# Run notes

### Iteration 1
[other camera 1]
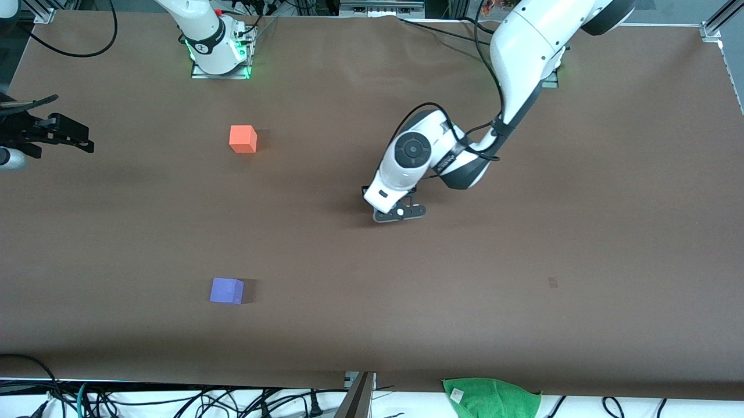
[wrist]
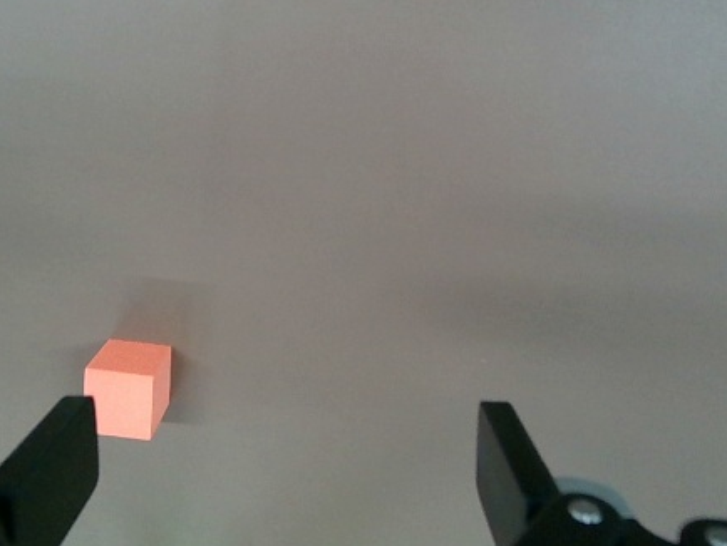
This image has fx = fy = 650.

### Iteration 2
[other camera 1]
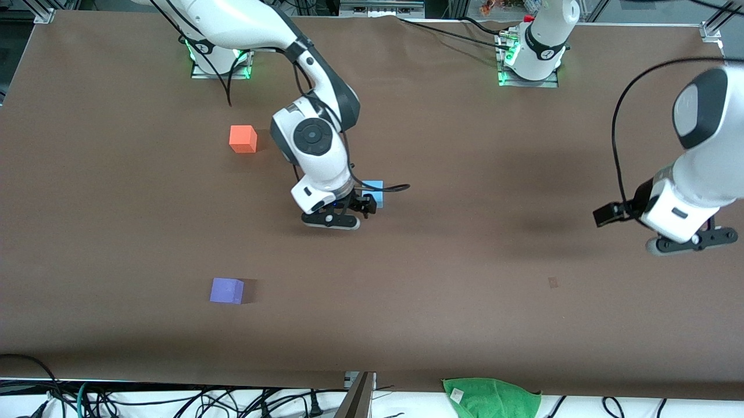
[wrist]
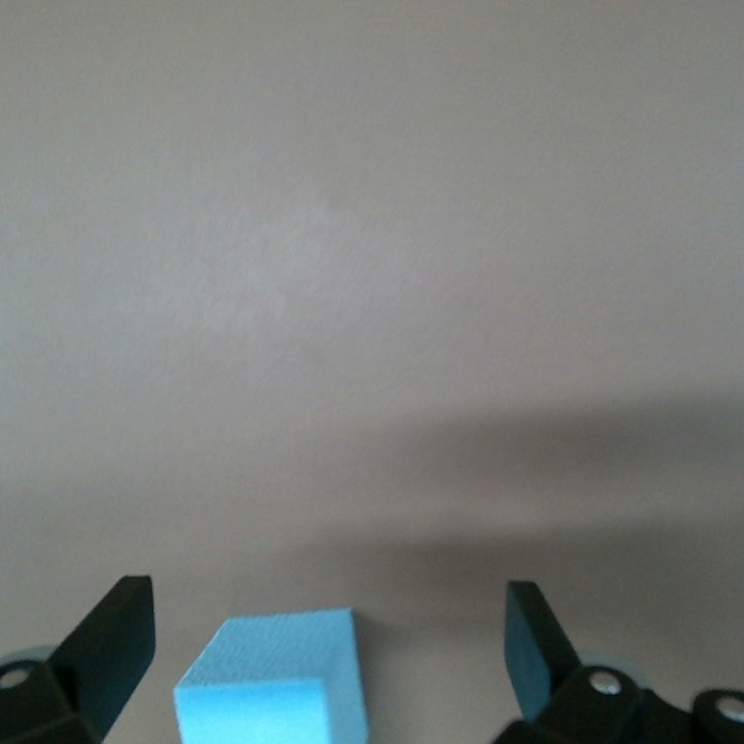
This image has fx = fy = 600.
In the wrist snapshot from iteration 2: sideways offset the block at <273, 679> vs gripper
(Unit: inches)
1.0 inches left.

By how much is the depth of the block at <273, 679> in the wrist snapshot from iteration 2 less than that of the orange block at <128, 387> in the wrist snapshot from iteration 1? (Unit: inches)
13.3 inches.

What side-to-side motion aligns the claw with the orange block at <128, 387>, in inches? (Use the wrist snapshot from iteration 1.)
6.5 inches left.

